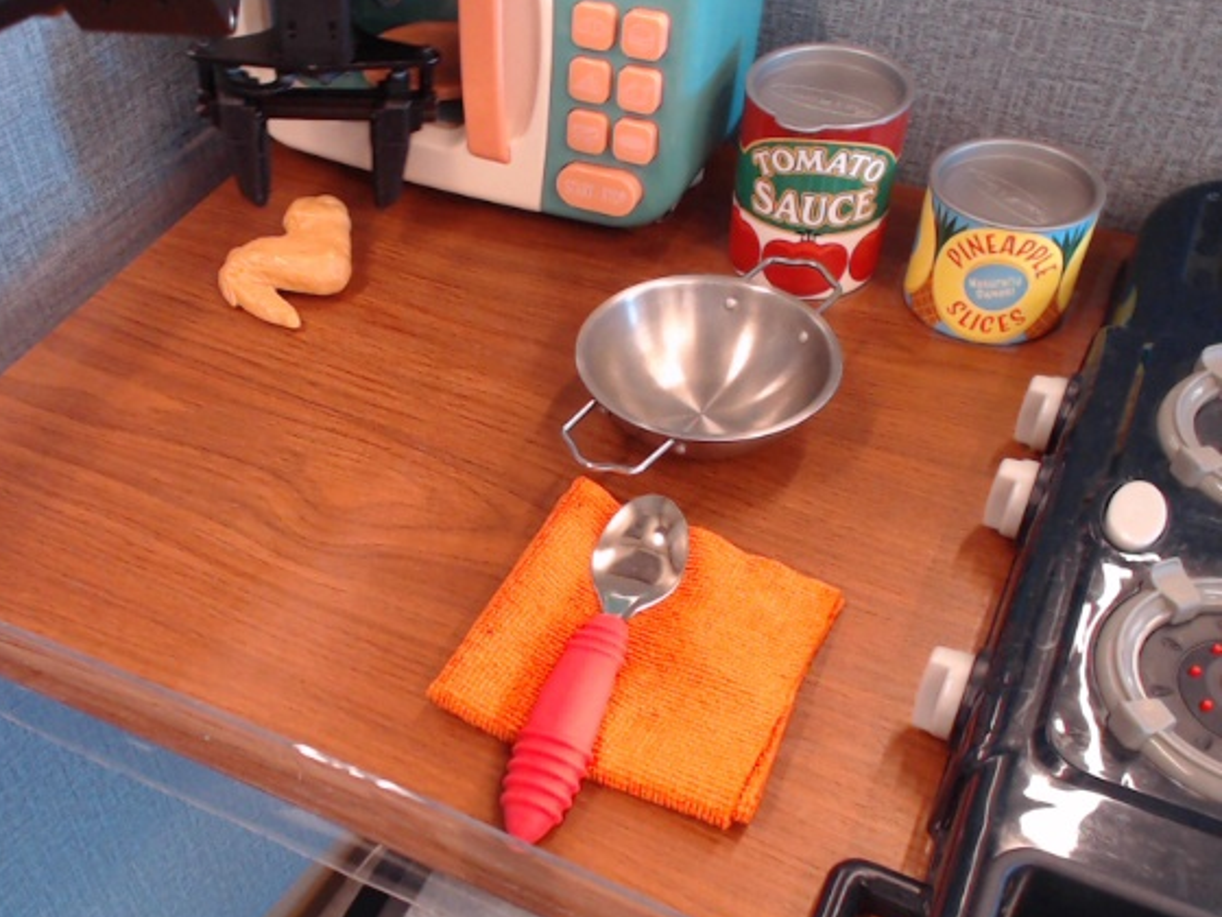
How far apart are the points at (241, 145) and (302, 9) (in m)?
0.066
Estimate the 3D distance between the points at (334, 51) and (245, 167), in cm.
6.7
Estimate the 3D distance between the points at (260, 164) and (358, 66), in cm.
6.3
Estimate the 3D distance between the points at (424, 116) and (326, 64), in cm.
4.8
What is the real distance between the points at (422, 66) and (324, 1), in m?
0.050
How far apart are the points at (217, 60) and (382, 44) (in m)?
0.070
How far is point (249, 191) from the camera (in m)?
0.589
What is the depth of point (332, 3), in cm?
53.3
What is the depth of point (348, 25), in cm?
56.4
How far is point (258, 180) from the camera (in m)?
0.585
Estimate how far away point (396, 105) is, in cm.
56.1
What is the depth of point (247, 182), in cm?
58.5
